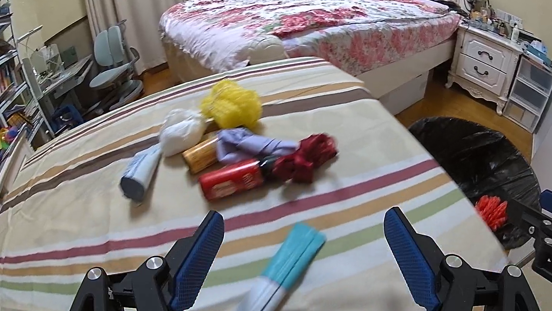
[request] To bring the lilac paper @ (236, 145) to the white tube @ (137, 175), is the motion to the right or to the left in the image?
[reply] Left.
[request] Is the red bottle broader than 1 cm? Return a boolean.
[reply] True
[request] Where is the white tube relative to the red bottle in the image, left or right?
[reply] Left.
